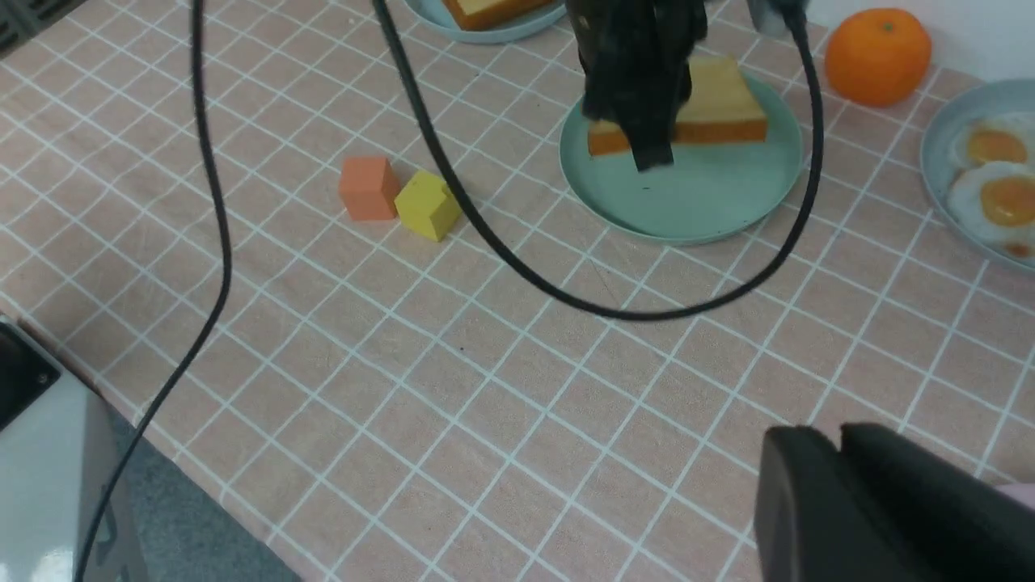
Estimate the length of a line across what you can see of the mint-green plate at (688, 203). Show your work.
Real size ≈ 17.9 cm
Edge pixels: (570, 184), (802, 146)
Size in the image = √((802 − 570)² + (184 − 146)²) = 235 px
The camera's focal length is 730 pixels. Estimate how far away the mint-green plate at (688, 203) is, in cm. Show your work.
Depth = focal length × real size / size in the image = 730 × 17.9 / 235 = 55.6 cm
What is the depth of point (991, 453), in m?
0.451
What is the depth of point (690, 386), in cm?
49.3
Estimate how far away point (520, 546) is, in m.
0.451
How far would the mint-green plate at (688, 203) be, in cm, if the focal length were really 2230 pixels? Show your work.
Depth = focal length × real size / size in the image = 2230 × 17.9 / 235 = 169.9 cm
